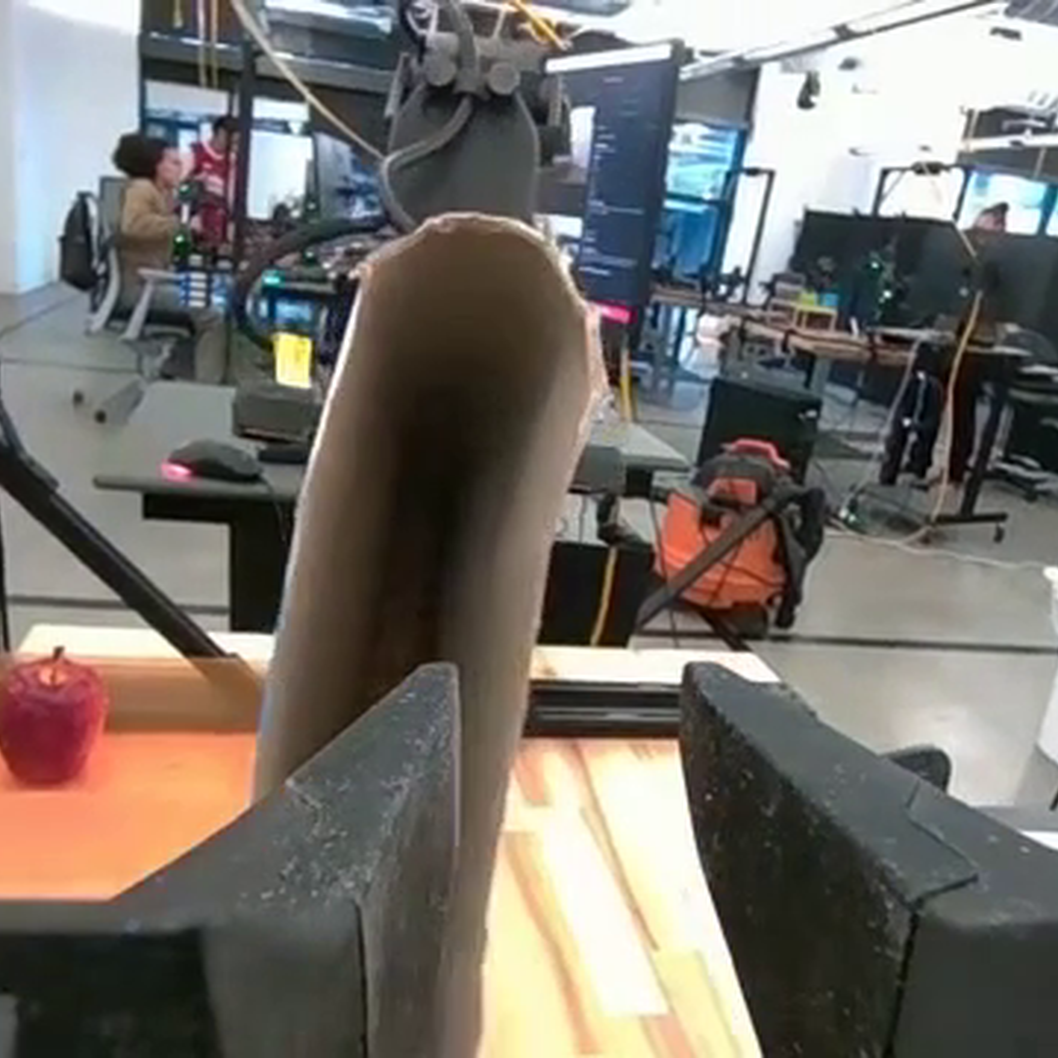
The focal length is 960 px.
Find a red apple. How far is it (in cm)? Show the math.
Pixel: (48, 715)
Endpoints: (1, 695), (96, 743)
Apparent span = √((96 - 1)² + (743 - 695)²) = 106 px
Real span ≈ 7.2 cm
Depth = focal length × real span / apparent span = 960 × 7.2 / 106 = 65.2 cm
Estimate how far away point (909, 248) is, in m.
4.76
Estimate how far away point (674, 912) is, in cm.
65.0
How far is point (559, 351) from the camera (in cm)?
19.0
